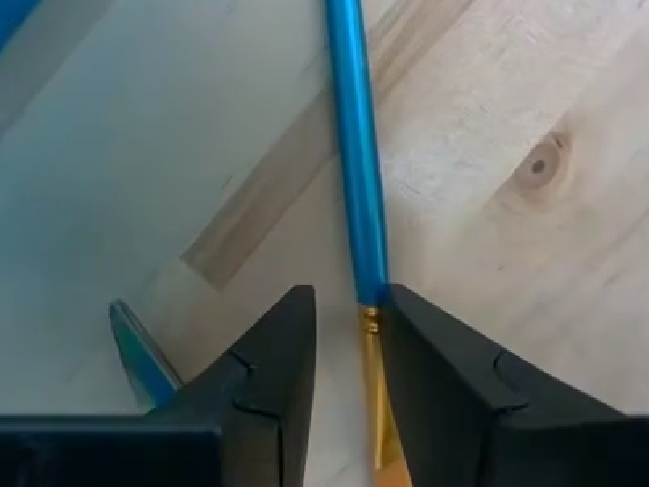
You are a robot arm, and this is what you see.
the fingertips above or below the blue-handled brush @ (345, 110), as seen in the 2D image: below
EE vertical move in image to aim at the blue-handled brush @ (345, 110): up
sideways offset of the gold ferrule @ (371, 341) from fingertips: right 0.5 cm
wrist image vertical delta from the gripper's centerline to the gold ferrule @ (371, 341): down 0.9 cm
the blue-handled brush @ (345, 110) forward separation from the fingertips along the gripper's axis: 0.9 cm
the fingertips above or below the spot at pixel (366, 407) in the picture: above
